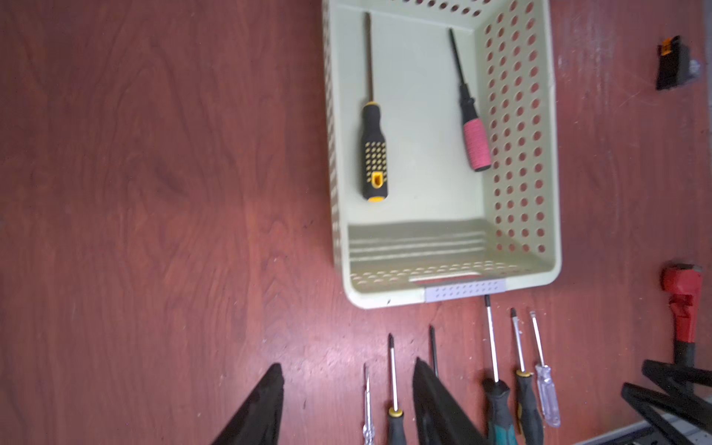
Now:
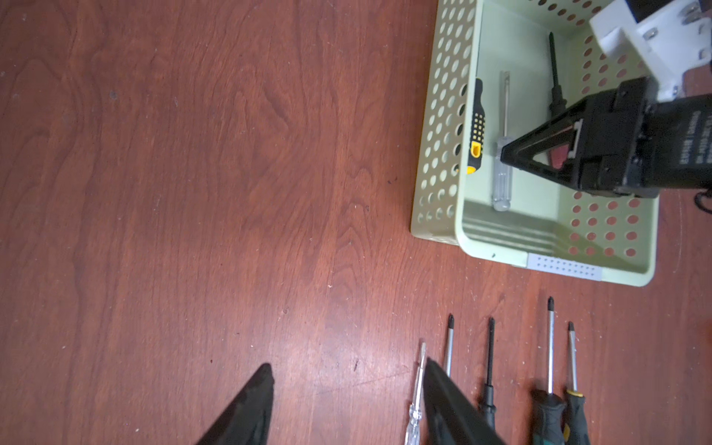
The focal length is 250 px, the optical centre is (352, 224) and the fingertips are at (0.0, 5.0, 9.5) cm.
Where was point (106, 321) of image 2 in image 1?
[51, 432]
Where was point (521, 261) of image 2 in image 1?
[419, 298]
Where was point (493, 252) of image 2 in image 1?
[388, 298]
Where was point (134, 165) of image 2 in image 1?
[40, 282]
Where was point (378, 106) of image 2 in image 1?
[279, 156]
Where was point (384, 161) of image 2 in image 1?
[296, 208]
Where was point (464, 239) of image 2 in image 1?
[355, 296]
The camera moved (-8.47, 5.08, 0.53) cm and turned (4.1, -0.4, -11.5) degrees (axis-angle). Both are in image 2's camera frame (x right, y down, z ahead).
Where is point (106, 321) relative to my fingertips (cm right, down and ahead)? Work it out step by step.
Match in image 1: (51, 432)
Lens distortion: small
With the camera's turn undone = (51, 432) rotated by (-4.1, 0.4, 11.5) degrees = (0, 393)
Shift in x = 0 - 106 = -106 px
Pixels from centre = 0 - 352 = -352 px
Depth = (focal length × move right - pixels from centre × move ahead) / shift = (250 × (-8.47) - (-352) × 0.53) / (-106) = (-2117.5 - (-186.56)) / (-106) = -1930.94 / (-106) = 18.2 cm
Right of the camera ≈ -18.0 cm
Down from the camera ≈ 6.6 cm
From the fingertips = (right, down, depth) - fingertips = (-18.0, 6.6, 18.2) - (0.0, 5.0, 9.5) = (-18.0, 1.6, 8.7) cm
Would the fingertips close on that exact spot? no
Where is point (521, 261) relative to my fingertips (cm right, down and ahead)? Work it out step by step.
Match in image 1: (419, 298)
Lens distortion: small
With the camera's turn undone = (419, 298) rotated by (-4.1, 0.4, 11.5) degrees = (404, 330)
Shift in x = 404 - 521 = -117 px
Pixels from centre = 404 - 352 = 52 px
Depth = (focal length × move right - pixels from centre × move ahead) / shift = (250 × (-8.47) - 52 × 0.53) / (-117) = (-2117.5 - 27.56) / (-117) = -2145.06 / (-117) = 18.3 cm
Right of the camera ≈ 12.5 cm
Down from the camera ≈ 2.5 cm
From the fingertips = (right, down, depth) - fingertips = (12.5, 2.5, 18.3) - (0.0, 5.0, 9.5) = (12.5, -2.5, 8.8) cm
Would the fingertips close on that exact spot? no
